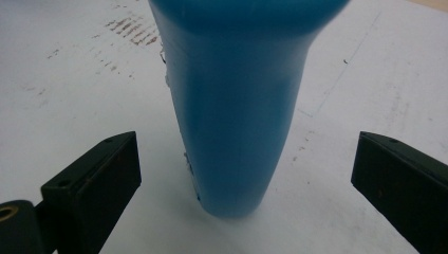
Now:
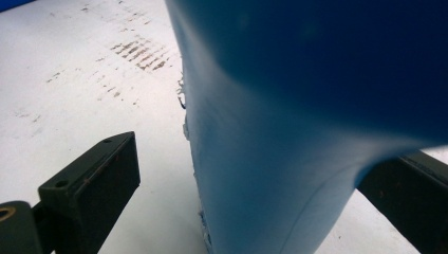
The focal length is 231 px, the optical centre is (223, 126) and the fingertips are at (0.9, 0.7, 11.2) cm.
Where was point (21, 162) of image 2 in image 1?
[32, 129]
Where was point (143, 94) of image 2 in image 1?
[138, 67]
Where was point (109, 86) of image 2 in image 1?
[106, 60]
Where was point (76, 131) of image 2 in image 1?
[79, 102]
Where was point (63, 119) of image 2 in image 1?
[66, 91]
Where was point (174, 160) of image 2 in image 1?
[168, 132]
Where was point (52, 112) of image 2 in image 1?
[55, 85]
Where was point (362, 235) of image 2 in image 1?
[328, 180]
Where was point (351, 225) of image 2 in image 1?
[319, 173]
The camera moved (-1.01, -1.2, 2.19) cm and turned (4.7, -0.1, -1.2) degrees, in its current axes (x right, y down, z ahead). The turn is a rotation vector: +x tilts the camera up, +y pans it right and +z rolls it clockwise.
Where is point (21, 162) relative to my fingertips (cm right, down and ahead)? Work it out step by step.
In image 1: (32, 129)
Lens distortion: small
Without the rotation = (32, 129) rotated by (-4.7, 0.1, 1.2) degrees = (32, 144)
Parallax in y = 144 − 162 = -18 px
Pixels from centre = 144 − 126 = 18 px
Depth = (focal length × move down − pixels from centre × move ahead) / parallax = (231 × (-1.2) − 18 × 2.19) / (-18) = (-277.2 − 39.42) / (-18) = -316.62 / (-18) = 17.6 cm
Right of the camera ≈ -15.6 cm
Down from the camera ≈ 2.8 cm
From the fingertips = (right, down, depth) − fingertips = (-15.6, 2.8, 17.6) − (0.9, 0.7, 11.2) = (-16.5, 2.1, 6.4) cm
If I closed now, would that point be between the fingertips? no
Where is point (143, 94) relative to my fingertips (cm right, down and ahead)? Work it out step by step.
In image 1: (138, 67)
Lens distortion: small
Without the rotation = (138, 67) rotated by (-4.7, 0.1, 1.2) degrees = (141, 85)
Parallax in y = 85 − 94 = -9 px, too small to triangulate
Estimated depth ≈ 21.4 cm
Right of the camera = (x − centre x) × depth / focal length = (143 − 223) × 21.4 / 231 = -7.4 cm
Down from the camera = (y − centre y) × depth / focal length = (94 − 126) × 21.4 / 231 = -3.0 cm
From the fingertips = (right, down, depth) − fingertips = (-7.4, -3.0, 21.4) − (0.9, 0.7, 11.2) = (-8.3, -3.7, 10.2) cm
If I closed now, would that point be between the fingertips? no
